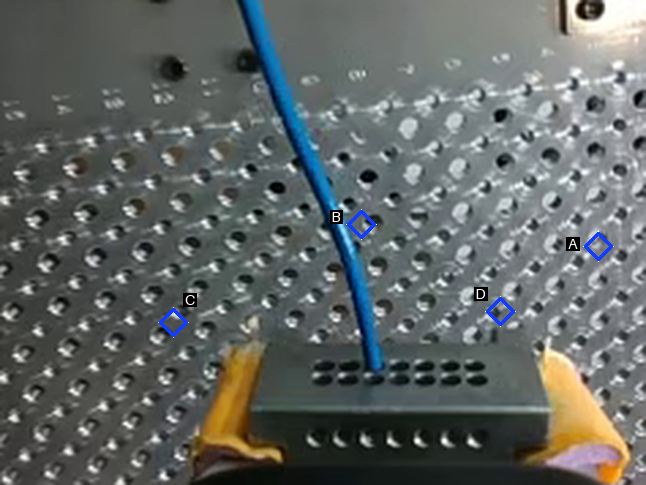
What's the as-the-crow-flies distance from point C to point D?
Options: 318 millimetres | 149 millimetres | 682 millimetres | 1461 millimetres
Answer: 149 millimetres
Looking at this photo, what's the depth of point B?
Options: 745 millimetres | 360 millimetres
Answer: 360 millimetres
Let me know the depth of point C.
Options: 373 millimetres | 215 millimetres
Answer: 373 millimetres
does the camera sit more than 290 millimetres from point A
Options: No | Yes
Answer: Yes
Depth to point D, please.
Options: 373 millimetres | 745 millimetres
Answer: 373 millimetres
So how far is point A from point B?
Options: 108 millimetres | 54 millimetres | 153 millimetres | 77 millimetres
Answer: 108 millimetres
